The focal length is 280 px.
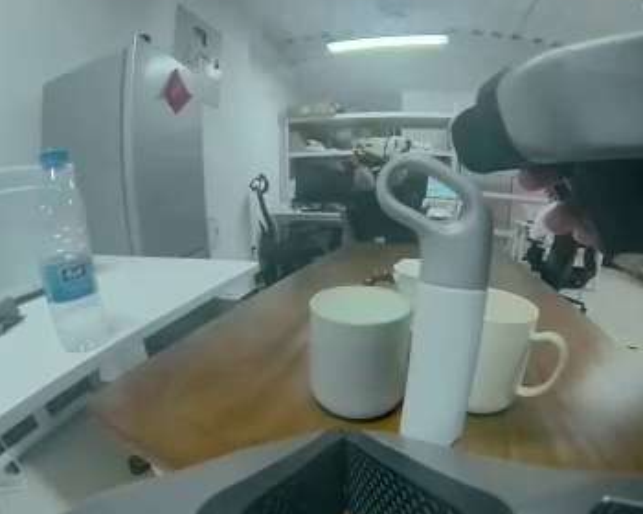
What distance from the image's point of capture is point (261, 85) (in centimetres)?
271.0

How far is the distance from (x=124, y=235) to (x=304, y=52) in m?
3.540

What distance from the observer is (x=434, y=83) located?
3.352 meters

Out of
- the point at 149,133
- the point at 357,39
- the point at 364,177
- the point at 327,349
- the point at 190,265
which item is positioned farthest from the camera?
the point at 357,39

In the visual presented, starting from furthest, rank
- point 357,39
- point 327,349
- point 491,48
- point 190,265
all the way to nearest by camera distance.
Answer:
1. point 491,48
2. point 357,39
3. point 190,265
4. point 327,349

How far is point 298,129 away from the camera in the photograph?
3403 millimetres

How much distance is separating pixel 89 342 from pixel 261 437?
0.796 ft

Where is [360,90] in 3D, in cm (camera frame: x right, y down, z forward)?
(52.0, -232.5, 356.2)

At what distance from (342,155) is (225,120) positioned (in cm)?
164.9

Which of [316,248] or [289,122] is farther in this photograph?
[289,122]

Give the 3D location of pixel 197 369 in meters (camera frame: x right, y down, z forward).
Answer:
(-0.136, 0.120, 0.273)

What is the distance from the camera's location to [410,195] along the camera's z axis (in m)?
1.510

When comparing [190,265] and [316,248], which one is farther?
[316,248]

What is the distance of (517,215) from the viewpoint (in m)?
3.098

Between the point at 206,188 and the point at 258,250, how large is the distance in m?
0.988

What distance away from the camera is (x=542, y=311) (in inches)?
15.50

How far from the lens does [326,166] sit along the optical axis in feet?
10.913

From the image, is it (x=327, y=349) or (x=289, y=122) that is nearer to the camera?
(x=327, y=349)

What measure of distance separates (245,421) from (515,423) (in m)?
0.231

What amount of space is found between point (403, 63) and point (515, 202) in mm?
2417

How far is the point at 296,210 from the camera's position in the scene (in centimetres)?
311.7

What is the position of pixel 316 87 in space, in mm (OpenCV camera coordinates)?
(-86, -2398, 3624)

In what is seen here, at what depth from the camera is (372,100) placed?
3.579m
